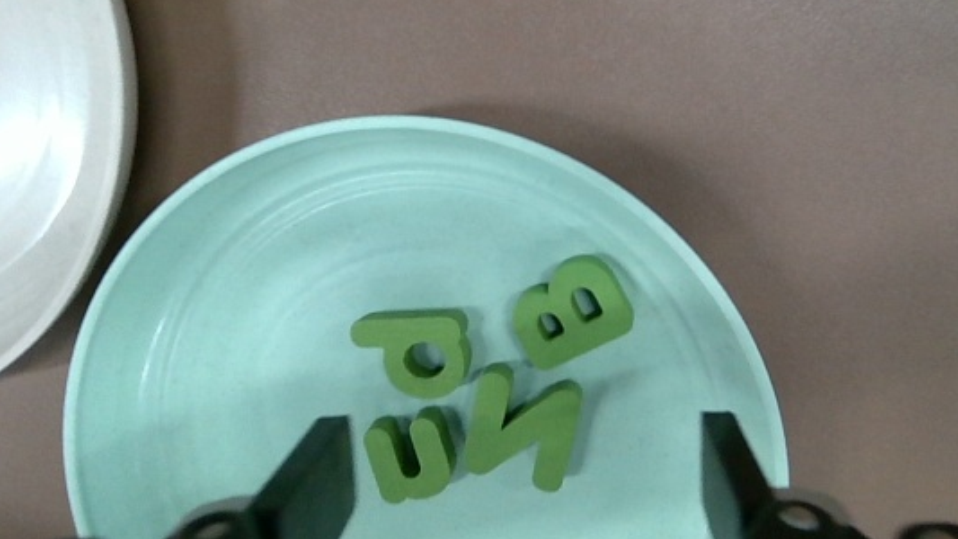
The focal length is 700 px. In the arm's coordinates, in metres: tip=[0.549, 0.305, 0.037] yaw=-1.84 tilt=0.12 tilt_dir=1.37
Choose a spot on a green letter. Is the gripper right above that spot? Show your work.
Green letter: pixel (500, 435)
Where the gripper would land: (547, 376)
Error right in the picture: about -0.014 m
Error up in the picture: about -0.018 m
Picture right, in the arm's axes = (cos(yaw), sin(yaw)) = (cos(-1.84), sin(-1.84)) = (-0.266, -0.964)
Picture up, in the arm's axes = (-sin(yaw), cos(yaw)) = (0.964, -0.266)
Move = error right * picture right + error up * picture up = -0.014 * (-0.266, -0.964) + (-0.018) * (0.964, -0.266) = (-0.014, 0.018) m
Goal = tip + move = (0.549, 0.305) + (-0.014, 0.018) = (0.535, 0.323) m
Distance to move = sqrt((-0.014)^2 + 0.018^2) = 0.023 m
Lined up (within 0.02 m)? 0.023 >= 0.02, so no
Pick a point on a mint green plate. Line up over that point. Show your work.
Mint green plate: pixel (212, 354)
Where the gripper would land: (547, 376)
Error right in the picture: about -0.103 m
Error up in the picture: about 0.002 m
Picture right, in the arm's axes = (cos(yaw), sin(yaw)) = (cos(-1.84), sin(-1.84)) = (-0.266, -0.964)
Picture up, in the arm's axes = (-sin(yaw), cos(yaw)) = (0.964, -0.266)
Move = error right * picture right + error up * picture up = -0.103 * (-0.266, -0.964) + 0.002 * (0.964, -0.266) = (0.029, 0.099) m
Goal = tip + move = (0.549, 0.305) + (0.029, 0.099) = (0.578, 0.404) m
Distance to move = sqrt(0.029^2 + 0.099^2) = 0.103 m
Lined up to begin with (within 0.02 m)? 0.103 >= 0.02, so no
